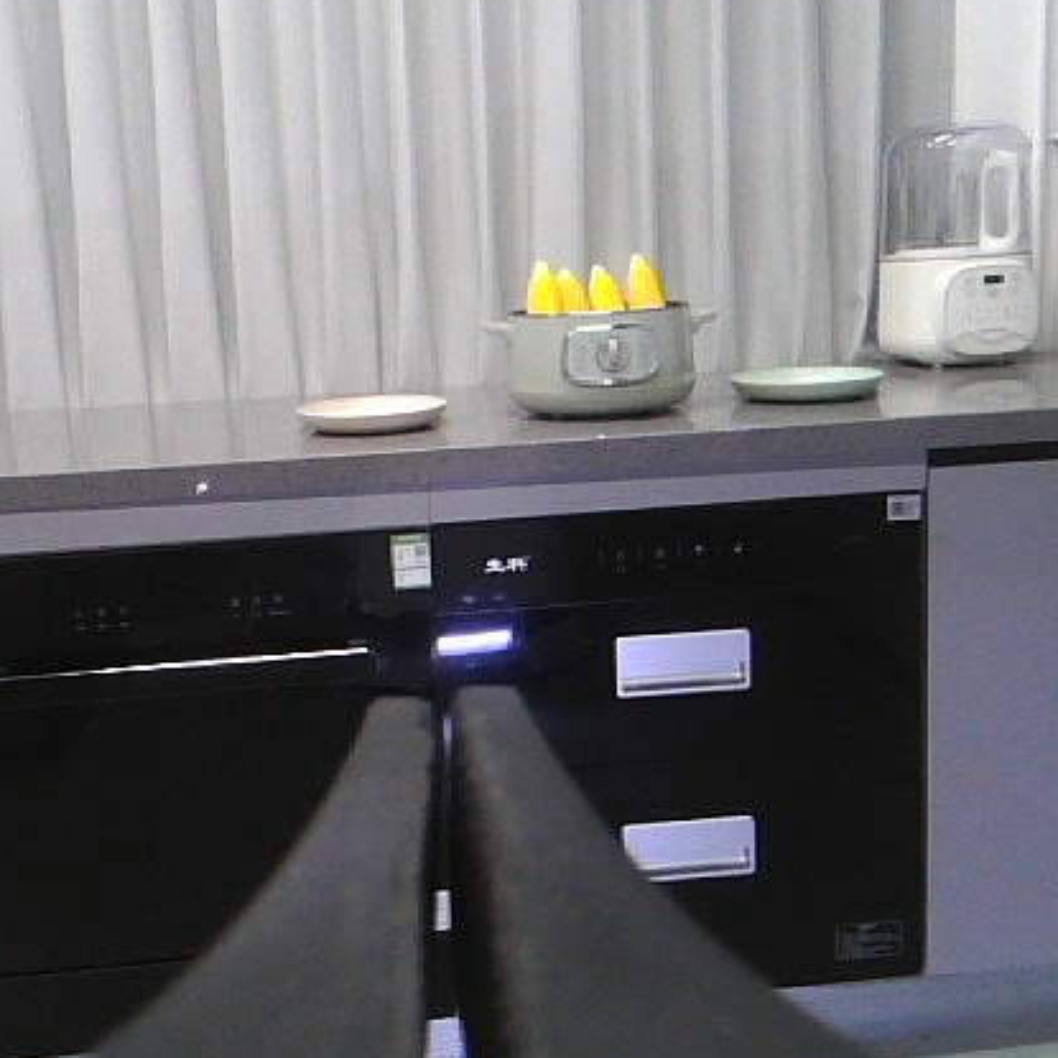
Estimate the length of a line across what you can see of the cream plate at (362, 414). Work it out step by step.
True size ~ 18.3 cm
Endpoints: (297, 414), (442, 414)
Size in pixels = 442 - 297 = 145 px
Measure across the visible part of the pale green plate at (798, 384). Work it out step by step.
True size ~ 17.9 cm
Endpoints: (732, 384), (878, 384)
Size in pixels = 878 - 732 = 146 px
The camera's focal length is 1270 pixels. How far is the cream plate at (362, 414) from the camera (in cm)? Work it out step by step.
Distance = focal length * true size / size in pixels = 1270 * 18.3 / 145 = 160.3 cm
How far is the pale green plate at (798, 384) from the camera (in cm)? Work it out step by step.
Distance = focal length * true size / size in pixels = 1270 * 17.9 / 146 = 155.7 cm
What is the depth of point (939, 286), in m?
1.881
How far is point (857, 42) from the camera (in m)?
2.003
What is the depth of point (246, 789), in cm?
148.4
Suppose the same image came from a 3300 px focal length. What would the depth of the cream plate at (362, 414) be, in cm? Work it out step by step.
Distance = focal length * true size / size in pixels = 3300 * 18.3 / 145 = 416.5 cm
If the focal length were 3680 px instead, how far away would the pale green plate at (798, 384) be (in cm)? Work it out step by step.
Distance = focal length * true size / size in pixels = 3680 * 17.9 / 146 = 451.2 cm
